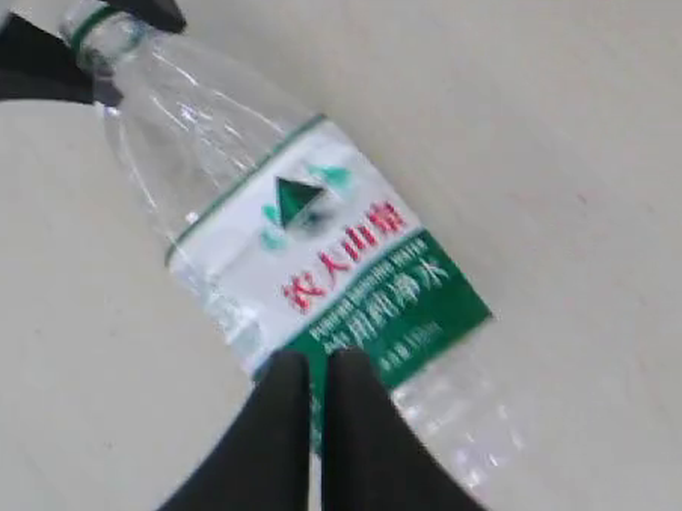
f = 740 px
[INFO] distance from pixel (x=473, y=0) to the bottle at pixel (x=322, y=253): 11.3 centimetres
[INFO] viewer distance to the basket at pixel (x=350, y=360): No basket visible
